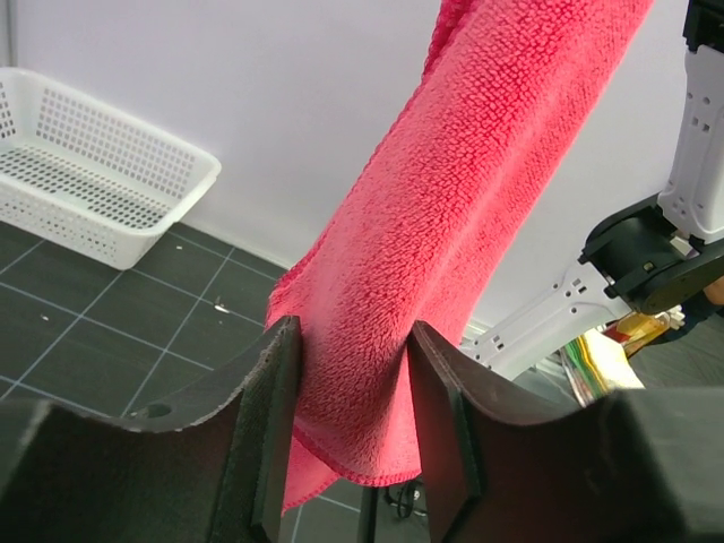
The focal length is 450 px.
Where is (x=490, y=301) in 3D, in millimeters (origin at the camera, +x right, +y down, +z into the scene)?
(250, 54, 873)

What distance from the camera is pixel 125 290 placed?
23.33 inches

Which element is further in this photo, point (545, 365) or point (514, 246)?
point (545, 365)

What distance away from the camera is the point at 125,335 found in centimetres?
54.4

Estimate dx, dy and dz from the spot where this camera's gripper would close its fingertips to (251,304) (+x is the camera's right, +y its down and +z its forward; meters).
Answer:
(-0.165, 0.029, 0.524)

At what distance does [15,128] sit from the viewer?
69.2 centimetres

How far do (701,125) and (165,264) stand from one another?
0.644 meters

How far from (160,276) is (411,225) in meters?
0.595

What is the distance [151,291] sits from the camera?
60.9cm

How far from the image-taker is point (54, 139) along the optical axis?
2.360 ft

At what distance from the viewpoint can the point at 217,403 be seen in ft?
0.256

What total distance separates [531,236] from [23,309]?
2.462ft

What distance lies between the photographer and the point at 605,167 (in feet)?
2.294

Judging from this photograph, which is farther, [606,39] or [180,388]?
[180,388]

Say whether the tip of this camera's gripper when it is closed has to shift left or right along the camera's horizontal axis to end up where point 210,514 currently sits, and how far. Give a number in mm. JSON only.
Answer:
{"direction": "left", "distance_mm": 18}

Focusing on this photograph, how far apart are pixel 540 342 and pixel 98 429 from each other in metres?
0.479

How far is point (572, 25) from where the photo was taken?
12.2 cm

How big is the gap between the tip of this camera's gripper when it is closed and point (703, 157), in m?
0.350

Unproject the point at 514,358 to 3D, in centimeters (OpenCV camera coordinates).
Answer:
(16.3, 9.1, 47.7)

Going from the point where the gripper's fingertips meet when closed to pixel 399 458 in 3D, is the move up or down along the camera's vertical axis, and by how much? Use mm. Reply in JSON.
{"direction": "down", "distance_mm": 46}

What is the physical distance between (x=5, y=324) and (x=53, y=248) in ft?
0.440

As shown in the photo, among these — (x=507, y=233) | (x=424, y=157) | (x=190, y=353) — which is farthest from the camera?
(x=190, y=353)

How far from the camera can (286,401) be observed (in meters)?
0.111

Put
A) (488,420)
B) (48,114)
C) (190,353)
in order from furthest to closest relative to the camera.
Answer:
(48,114)
(190,353)
(488,420)

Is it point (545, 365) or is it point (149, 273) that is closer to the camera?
point (149, 273)

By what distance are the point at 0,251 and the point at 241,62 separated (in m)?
0.409

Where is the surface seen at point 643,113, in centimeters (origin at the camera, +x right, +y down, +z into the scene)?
(41.3, -23.7, 64.8)
